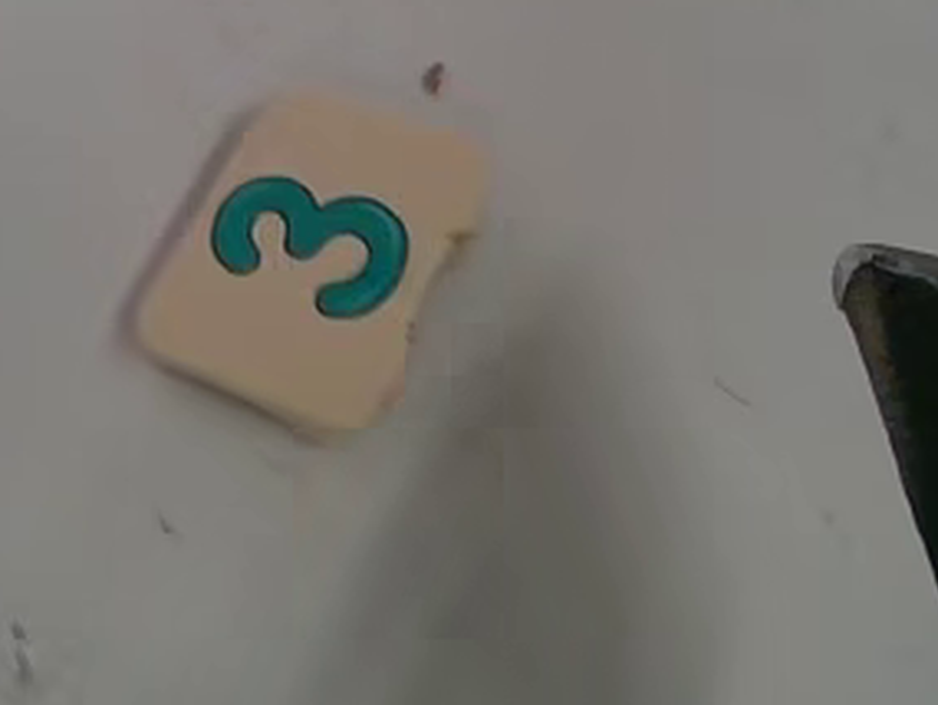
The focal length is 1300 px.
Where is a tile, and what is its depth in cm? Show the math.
Position in the image: (281, 298)
Edge pixels: (202, 200), (423, 302)
Apparent span = √((423 - 202)² + (302 - 200)²) = 243 px
Actual span ≈ 2.6 cm
Depth = focal length · actual span / apparent span = 1300 · 2.6 / 243 = 13.9 cm
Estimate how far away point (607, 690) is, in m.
0.113
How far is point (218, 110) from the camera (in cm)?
15.1
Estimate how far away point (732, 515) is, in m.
0.121
